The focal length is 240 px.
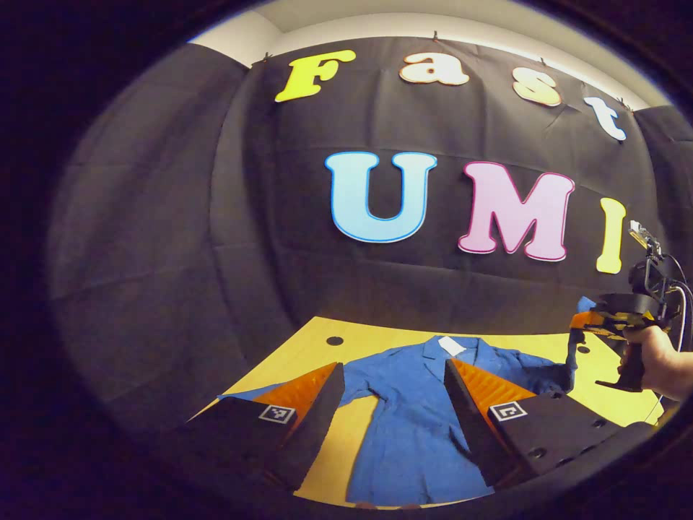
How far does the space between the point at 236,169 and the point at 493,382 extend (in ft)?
2.997

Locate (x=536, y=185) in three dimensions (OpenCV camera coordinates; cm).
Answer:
(54.0, -26.2, 47.1)

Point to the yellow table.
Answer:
(369, 426)

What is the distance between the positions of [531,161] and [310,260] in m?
0.785

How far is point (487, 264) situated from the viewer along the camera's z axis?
58.5cm

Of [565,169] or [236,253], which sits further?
[236,253]

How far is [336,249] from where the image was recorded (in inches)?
27.86

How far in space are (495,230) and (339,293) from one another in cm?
53.0

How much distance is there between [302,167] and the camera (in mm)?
666

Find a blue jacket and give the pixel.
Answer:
[413,426]

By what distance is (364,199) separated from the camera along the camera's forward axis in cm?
63.6

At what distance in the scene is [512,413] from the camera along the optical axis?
50 mm

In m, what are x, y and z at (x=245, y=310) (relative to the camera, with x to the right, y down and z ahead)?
(-0.408, 0.216, 0.833)

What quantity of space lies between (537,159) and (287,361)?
93.8 centimetres

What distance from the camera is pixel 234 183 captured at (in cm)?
72.8

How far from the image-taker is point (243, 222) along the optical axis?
2.511 ft

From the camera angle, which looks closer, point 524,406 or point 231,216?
point 524,406

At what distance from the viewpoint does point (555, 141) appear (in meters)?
0.407

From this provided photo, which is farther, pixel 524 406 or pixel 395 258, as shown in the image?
pixel 395 258
